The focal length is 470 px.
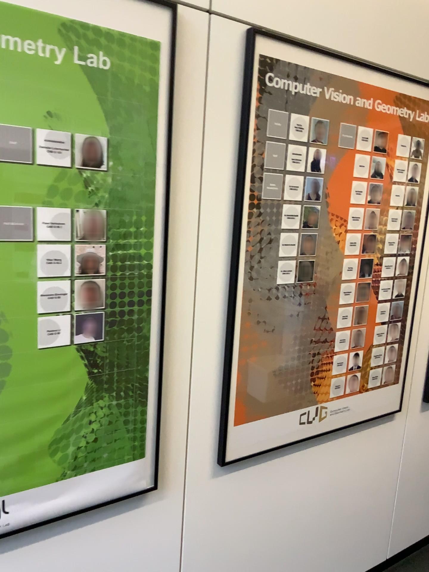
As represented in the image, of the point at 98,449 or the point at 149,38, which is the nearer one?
the point at 149,38

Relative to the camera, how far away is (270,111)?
1.38 meters

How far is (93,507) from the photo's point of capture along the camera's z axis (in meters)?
1.30

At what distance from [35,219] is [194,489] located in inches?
38.0

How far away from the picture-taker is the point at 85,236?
1136 mm

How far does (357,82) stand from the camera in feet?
5.07

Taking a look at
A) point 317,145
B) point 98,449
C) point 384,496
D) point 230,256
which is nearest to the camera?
point 98,449

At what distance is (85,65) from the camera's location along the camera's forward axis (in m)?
1.07

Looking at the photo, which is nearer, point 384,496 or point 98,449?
point 98,449

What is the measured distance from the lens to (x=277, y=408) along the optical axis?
1.60 metres

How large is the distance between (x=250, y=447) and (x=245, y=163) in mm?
914

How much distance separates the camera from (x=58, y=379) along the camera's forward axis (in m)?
1.16

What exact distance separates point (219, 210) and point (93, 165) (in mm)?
388

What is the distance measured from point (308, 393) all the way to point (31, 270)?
1055mm

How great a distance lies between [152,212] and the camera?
48.0 inches

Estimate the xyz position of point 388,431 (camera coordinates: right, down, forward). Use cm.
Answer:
(75, 65, 204)

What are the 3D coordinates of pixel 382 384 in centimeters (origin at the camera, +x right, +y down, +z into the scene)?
(68, 42, 193)

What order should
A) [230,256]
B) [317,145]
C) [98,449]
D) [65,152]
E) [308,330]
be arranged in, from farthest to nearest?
[308,330]
[317,145]
[230,256]
[98,449]
[65,152]

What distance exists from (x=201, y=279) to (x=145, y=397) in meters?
0.37

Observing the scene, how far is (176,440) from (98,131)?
2.94 feet

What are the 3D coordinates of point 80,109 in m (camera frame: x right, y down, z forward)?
(-0.30, -0.39, 1.08)

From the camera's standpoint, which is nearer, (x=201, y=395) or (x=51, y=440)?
(x=51, y=440)

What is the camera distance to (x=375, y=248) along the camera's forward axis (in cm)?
174
